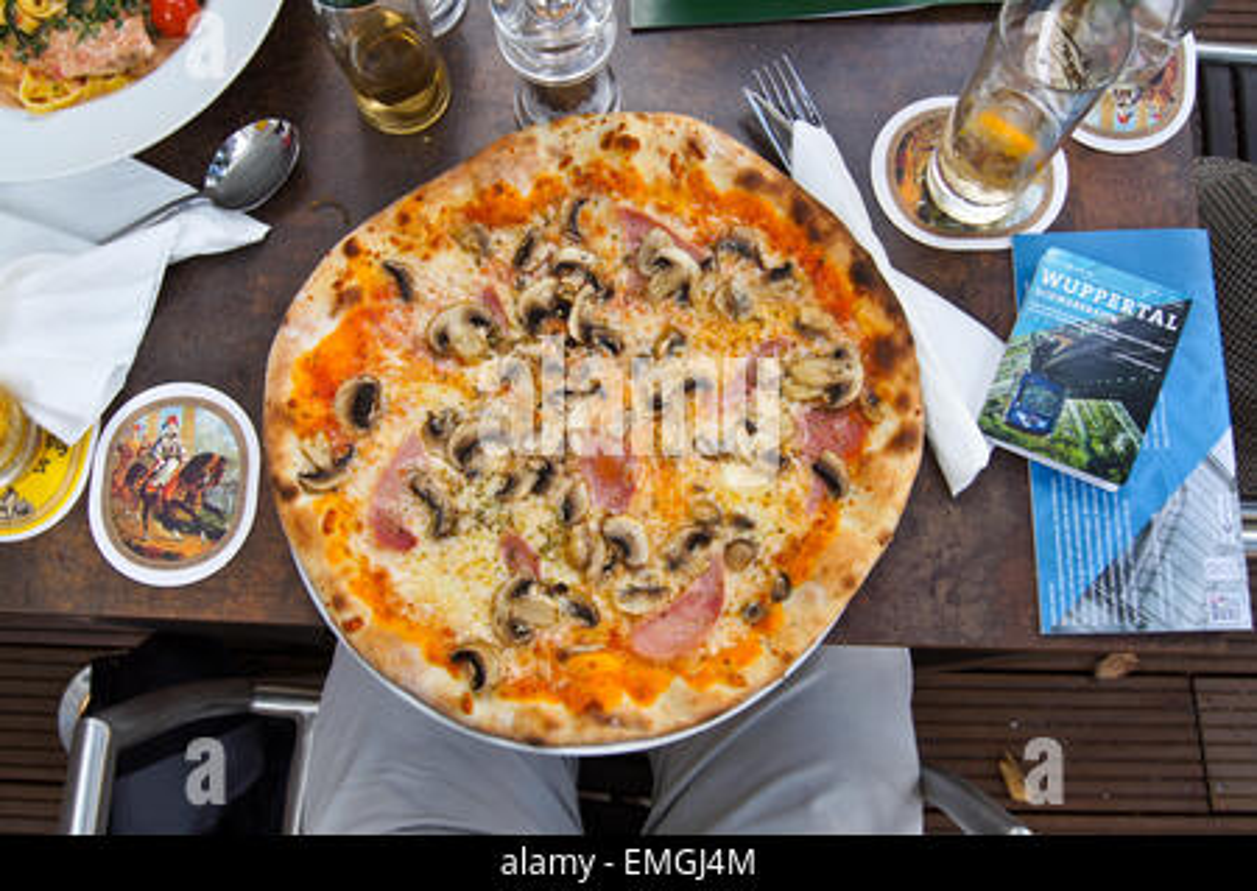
The real width of the travel brochure seen at <1169, 476> is roughly 0.100 metres.
The camera sees the grey trousers at a depth of 0.710 metres.
The blue brochure cover seen at <1085, 367> and the grey trousers seen at <696, 780> are 0.308 metres apart.
The real width of the pizza is roughly 0.327 metres.
In reality, the blue brochure cover seen at <1085, 367> is 0.079 metres wide.
The pizza crust is approximately 0.315 metres in width.
From one end to the other, the travel brochure seen at <1169, 476> is roughly 0.198 metres.
The real-world length of the white paper napkin seen at <925, 314> comes to approximately 0.195 metres.
